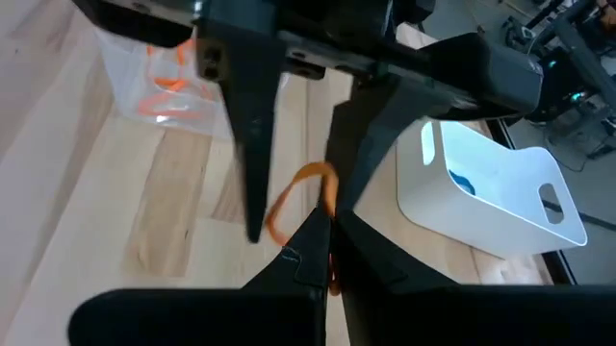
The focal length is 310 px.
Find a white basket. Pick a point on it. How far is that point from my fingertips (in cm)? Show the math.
Where the fingertips would meet: at (337, 223), depth: about 10.9 cm
White basket: at (497, 220), depth: about 31.4 cm
Forward = object depth - fingertip depth = 31.4 - 10.9 = 20.5 cm
Right of the fingertips: about 18.1 cm
Down from the fingertips: about 3.2 cm
Total distance = sqrt(forward^2 + right^2 + down^2) = sqrt(20.5^2 + 18.1^2 + 3.2^2) = 27.5 cm
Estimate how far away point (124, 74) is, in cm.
22.7
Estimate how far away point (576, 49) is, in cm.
270.8
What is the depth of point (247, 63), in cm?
10.4
